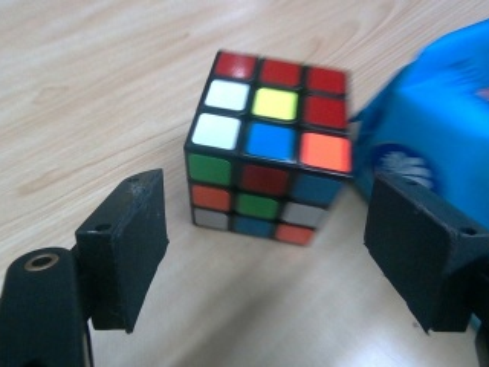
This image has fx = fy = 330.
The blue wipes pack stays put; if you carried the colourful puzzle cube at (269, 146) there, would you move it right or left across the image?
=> Right.
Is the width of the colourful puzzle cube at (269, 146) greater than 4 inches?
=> No.
